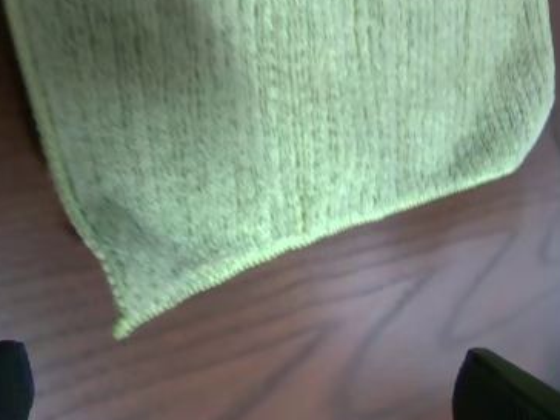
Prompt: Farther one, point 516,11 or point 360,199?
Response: point 516,11

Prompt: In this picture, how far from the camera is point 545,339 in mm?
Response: About 425 mm.

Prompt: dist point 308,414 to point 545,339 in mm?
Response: ~288 mm

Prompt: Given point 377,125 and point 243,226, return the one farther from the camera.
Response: Point 377,125 is deeper.

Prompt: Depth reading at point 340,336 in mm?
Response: Looks like 229 mm.

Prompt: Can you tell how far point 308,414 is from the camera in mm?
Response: About 221 mm from the camera.

